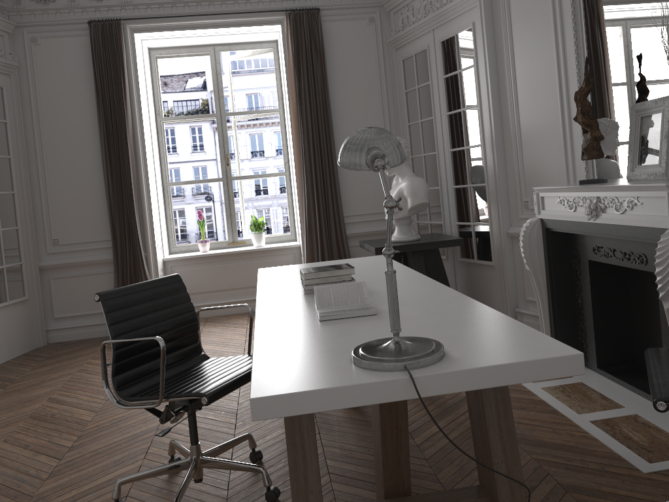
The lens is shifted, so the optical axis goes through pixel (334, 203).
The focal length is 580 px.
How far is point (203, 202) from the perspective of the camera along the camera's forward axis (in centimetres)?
937

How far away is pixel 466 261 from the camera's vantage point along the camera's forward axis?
5174 mm

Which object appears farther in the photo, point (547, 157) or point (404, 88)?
point (404, 88)

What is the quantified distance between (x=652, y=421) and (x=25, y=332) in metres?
5.15

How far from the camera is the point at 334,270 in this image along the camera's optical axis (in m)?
2.87

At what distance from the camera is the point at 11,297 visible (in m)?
5.28

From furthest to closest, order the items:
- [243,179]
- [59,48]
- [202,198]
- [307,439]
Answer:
[202,198]
[243,179]
[59,48]
[307,439]

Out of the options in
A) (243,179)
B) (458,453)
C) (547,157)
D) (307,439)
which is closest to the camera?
(307,439)

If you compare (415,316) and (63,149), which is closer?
(415,316)

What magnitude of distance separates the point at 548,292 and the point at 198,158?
6.80 metres

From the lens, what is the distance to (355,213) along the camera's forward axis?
611 cm

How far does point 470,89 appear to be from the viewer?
4910mm

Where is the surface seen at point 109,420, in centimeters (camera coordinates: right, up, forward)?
(-135, -130, 346)

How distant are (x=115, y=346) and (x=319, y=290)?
0.85 m

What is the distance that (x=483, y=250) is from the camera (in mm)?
4951

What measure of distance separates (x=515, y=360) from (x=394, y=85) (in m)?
4.78

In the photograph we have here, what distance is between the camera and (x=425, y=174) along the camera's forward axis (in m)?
5.68

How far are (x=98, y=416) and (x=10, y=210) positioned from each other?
2704 mm

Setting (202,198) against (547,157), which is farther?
(202,198)

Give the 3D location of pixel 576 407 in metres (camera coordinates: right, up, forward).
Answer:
(1.26, -1.06, 3.01)

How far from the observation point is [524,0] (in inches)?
169

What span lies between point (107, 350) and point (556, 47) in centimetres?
448

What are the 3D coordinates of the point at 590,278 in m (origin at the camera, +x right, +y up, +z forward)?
(1.54, -0.45, 3.46)
